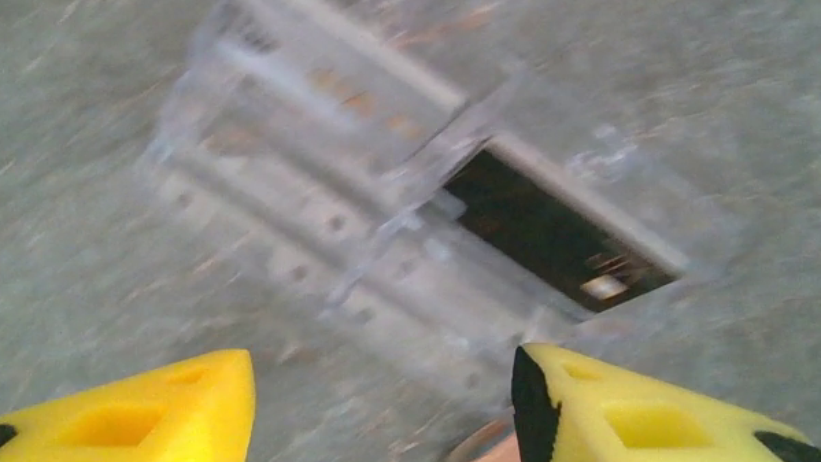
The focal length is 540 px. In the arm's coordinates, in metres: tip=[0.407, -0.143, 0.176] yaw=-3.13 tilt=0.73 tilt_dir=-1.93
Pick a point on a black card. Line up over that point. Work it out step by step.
Black card: at (547, 228)
Where the gripper would land: (279, 327)
Offset right in the image ≈ 0.084 m
Offset up in the image ≈ 0.036 m
Image right, in the arm's axes = (cos(yaw), sin(yaw)) = (cos(-3.13), sin(-3.13)) = (-1.000, -0.012)
Image up, in the arm's axes = (-sin(yaw), cos(yaw)) = (0.012, -1.000)
Move = offset right × image right + offset up × image up = 0.084 × (-1.000, -0.012) + 0.036 × (0.012, -1.000) = (-0.084, -0.037) m
Target = tip + move = (0.407, -0.143) + (-0.084, -0.037) = (0.323, -0.180) m
Length of the move = √((-0.084)² + (-0.037)²) = 0.092 m
Lined up before moving (within 0.02 m)? 0.092 ≥ 0.02, so no
